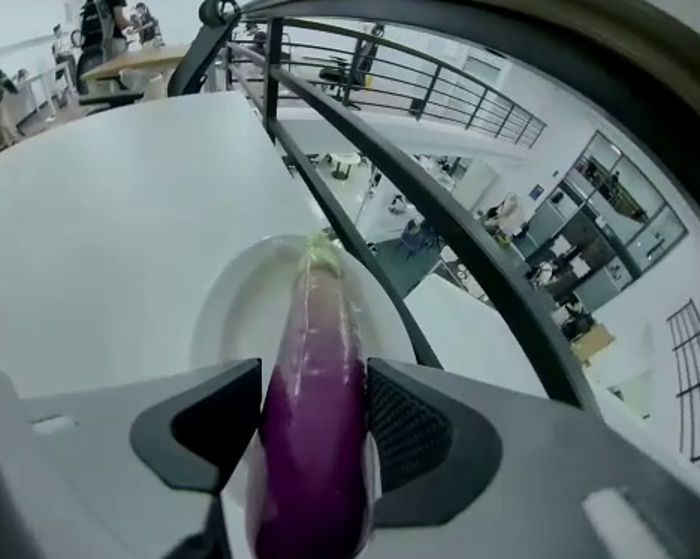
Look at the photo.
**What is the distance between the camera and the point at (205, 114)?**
I'd estimate 27.8 cm.

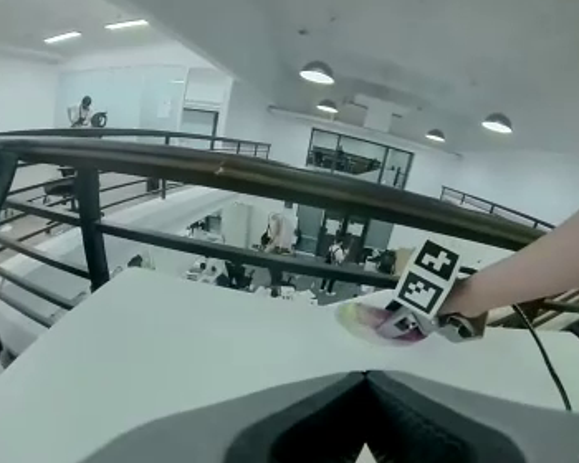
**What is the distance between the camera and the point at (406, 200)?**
I'd estimate 53.0 cm.

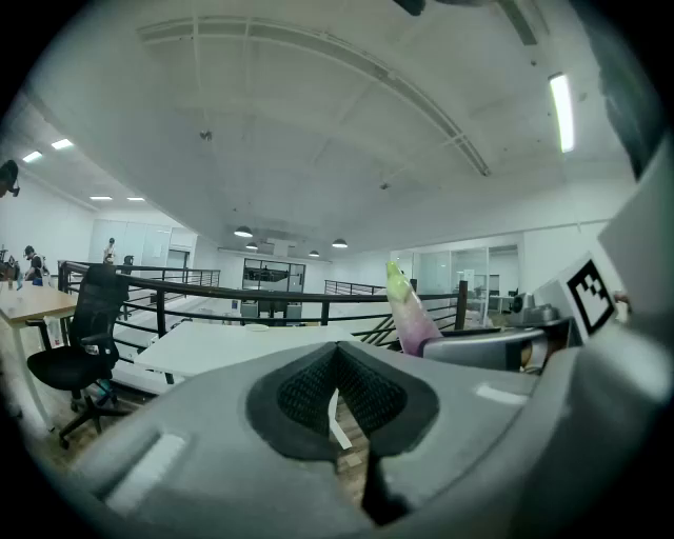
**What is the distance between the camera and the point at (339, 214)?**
I'd estimate 547.0 cm.

